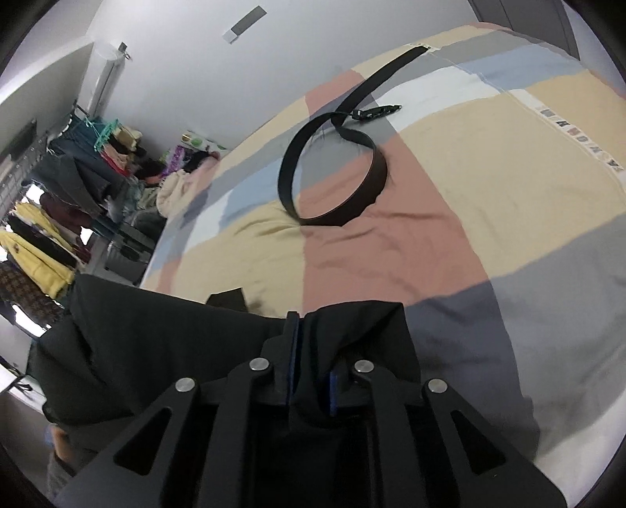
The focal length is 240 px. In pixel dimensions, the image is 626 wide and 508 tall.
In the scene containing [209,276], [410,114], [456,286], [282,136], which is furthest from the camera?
[282,136]

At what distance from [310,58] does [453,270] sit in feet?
5.588

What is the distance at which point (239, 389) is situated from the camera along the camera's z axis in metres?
0.068

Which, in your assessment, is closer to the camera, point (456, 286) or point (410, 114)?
point (456, 286)

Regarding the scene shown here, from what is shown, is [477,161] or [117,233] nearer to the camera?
[477,161]

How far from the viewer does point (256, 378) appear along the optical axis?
0.246 feet

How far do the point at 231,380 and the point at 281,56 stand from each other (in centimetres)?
180.2

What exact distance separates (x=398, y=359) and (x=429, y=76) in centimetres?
47.7

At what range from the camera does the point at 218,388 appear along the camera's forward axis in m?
0.072

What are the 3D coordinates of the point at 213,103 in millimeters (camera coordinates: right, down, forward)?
(-754, -1208, 1490)

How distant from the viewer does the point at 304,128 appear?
427 millimetres

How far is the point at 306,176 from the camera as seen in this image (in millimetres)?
395

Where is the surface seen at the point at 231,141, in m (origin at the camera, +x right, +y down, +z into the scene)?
(-0.668, -0.989, 1.804)

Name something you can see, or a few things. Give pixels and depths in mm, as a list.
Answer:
- black belt [333, 176]: 344 mm
- checked cover [489, 176]: 175 mm

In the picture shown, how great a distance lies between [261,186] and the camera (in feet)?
1.647

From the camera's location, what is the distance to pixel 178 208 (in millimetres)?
1050

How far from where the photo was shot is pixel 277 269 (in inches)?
12.40

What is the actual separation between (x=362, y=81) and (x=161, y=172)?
6.947ft
